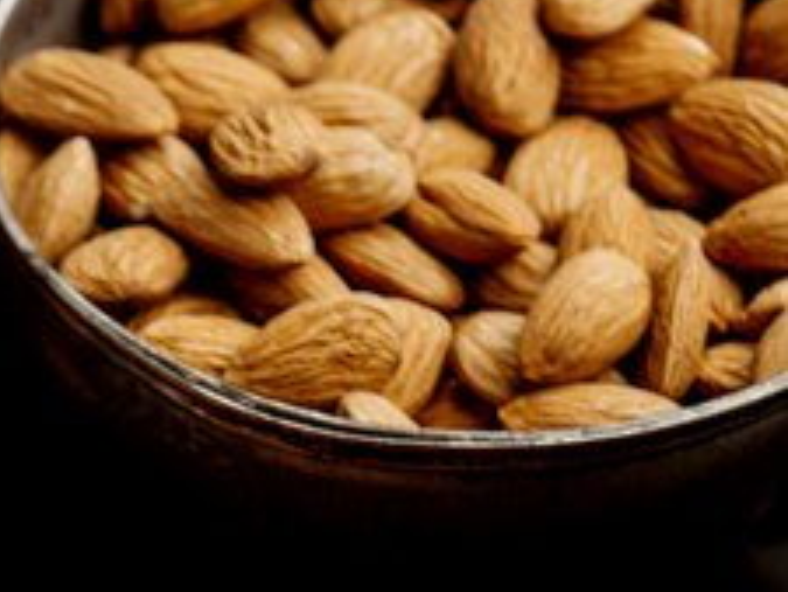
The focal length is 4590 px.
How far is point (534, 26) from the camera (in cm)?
57.8
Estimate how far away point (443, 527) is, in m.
0.544
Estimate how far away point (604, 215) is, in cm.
56.1
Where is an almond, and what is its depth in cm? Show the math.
Pixel: (201, 211)
Edges: (103, 180), (309, 246)
Apparent span = √((309 - 103)² + (246 - 180)²) = 216 px
True span ≈ 2.7 cm
Distance from the camera = focal length × true span / apparent span = 4590 × 2.7 / 216 = 57.4 cm
